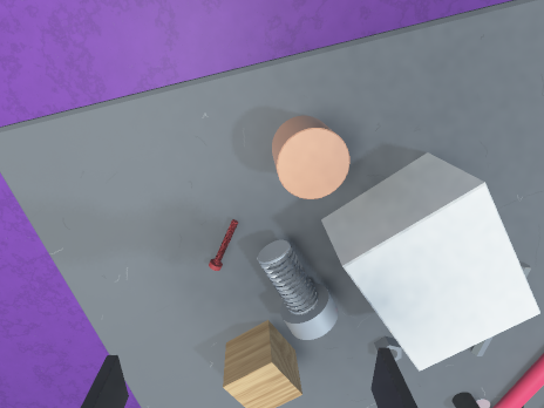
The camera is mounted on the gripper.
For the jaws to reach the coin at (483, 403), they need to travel 181 mm right, 151 mm down and 95 mm forward.
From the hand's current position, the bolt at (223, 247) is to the left.
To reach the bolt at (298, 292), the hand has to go right.
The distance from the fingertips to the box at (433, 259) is 92 mm.
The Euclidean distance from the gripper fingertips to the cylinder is 85 mm.
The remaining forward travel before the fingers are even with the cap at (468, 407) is 84 mm.
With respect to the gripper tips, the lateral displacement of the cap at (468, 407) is 160 mm right.
